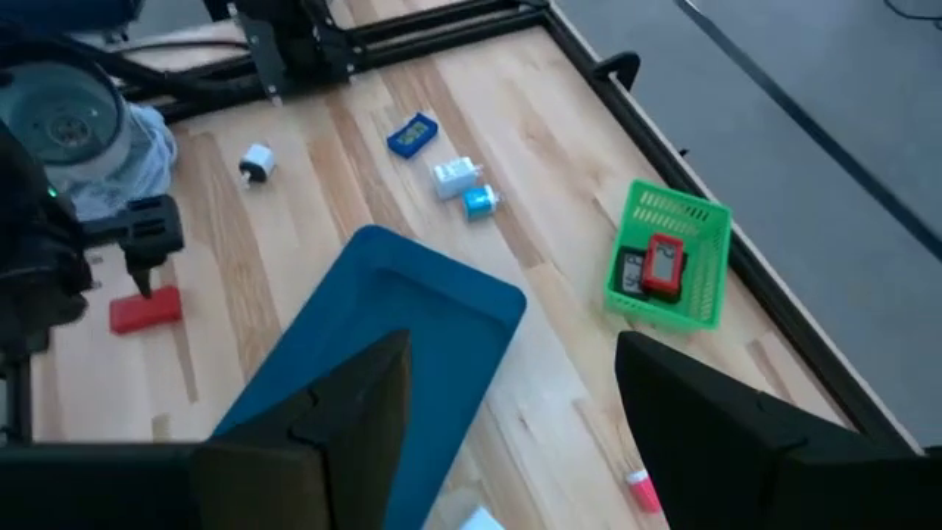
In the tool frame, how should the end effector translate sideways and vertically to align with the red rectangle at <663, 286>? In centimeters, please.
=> 19.2 centimeters right / 14.0 centimeters down
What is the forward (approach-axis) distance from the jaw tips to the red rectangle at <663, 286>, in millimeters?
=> about 369 millimeters
